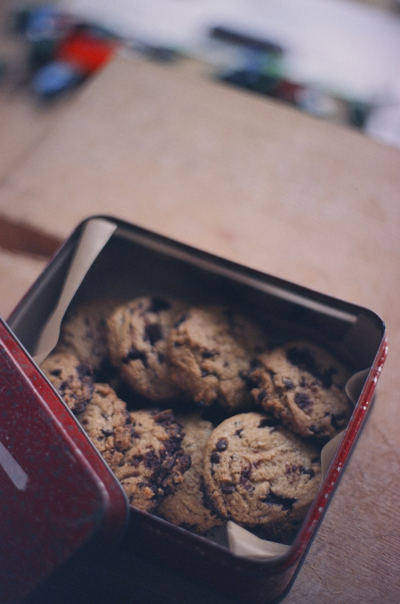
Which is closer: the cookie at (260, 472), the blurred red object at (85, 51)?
The cookie.

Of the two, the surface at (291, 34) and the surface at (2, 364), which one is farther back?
The surface at (291, 34).

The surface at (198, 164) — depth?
55.3cm.

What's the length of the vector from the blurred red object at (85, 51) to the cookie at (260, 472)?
54.9cm.

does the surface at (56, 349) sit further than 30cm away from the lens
Yes.

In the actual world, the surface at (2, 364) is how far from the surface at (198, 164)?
28.6cm.

